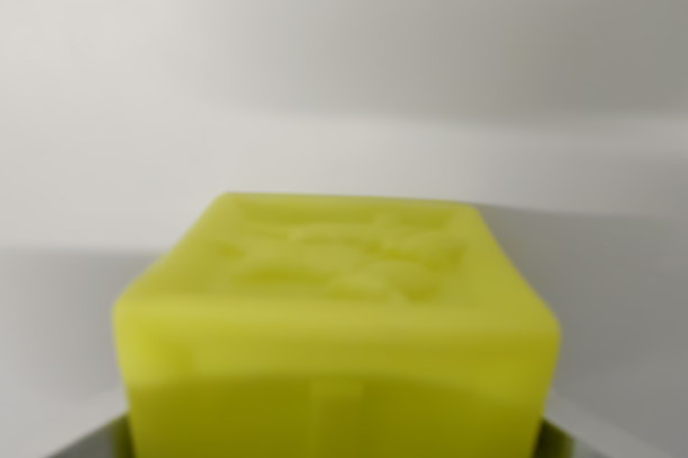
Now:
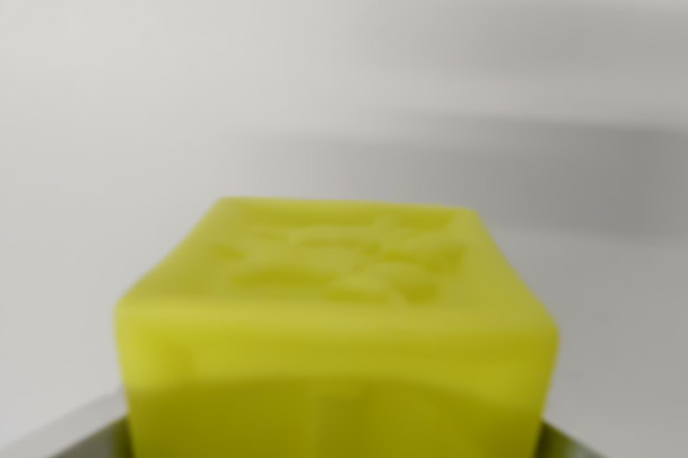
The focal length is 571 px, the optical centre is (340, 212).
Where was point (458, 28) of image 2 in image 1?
out of view
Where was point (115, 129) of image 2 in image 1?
out of view
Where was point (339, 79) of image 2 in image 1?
[322, 132]
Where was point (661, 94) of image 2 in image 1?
out of view
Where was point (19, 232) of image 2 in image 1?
out of view
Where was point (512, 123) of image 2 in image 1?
out of view
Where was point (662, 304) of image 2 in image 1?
out of view
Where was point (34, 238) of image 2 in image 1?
out of view
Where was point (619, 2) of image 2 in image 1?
out of view
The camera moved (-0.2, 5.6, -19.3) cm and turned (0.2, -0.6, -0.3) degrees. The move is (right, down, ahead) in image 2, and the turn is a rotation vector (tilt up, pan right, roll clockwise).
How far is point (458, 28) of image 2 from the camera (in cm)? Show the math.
Same point in image 1: out of view, so can't triangulate
Depth ~ 29.5 cm
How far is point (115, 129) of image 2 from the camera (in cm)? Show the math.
Same point in image 1: out of view, so can't triangulate
Depth ~ 31.3 cm
